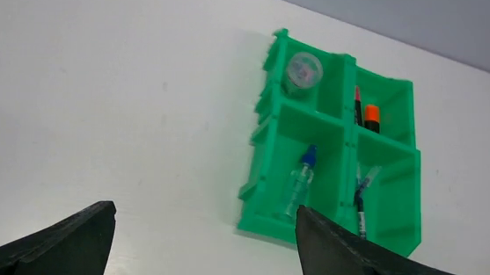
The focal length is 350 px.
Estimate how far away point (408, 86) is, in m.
0.58
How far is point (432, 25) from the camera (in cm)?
69.3
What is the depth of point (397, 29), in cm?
71.2
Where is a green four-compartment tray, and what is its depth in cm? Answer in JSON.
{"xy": [319, 119], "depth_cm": 47.5}
